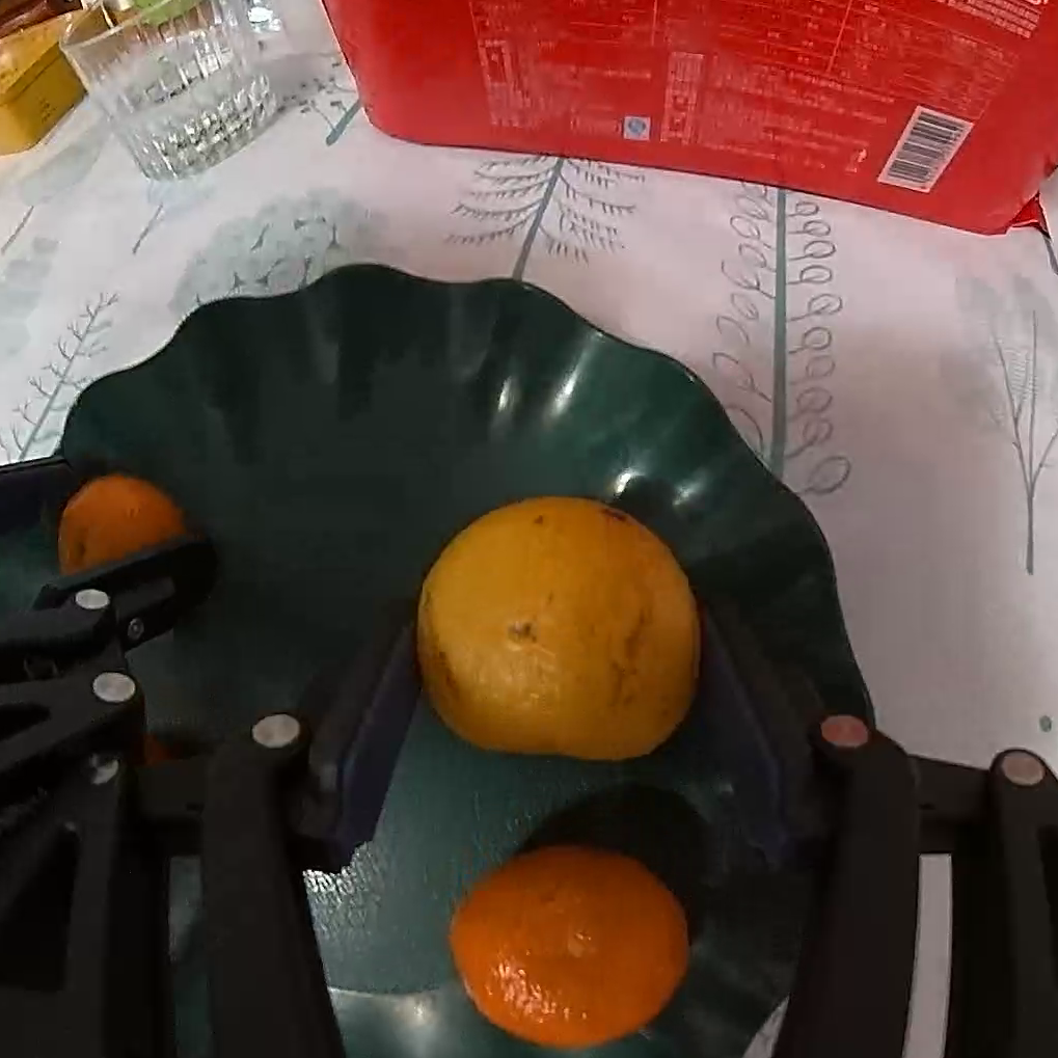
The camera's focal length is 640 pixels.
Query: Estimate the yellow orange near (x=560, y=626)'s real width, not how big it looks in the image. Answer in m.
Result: I'd estimate 0.049 metres.
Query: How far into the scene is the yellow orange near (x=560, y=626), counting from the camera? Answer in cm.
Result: About 9.6 centimetres from the camera.
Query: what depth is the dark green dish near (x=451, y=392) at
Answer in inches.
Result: 6.4 inches.
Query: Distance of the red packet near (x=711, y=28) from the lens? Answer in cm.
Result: Depth: 15.2 centimetres.
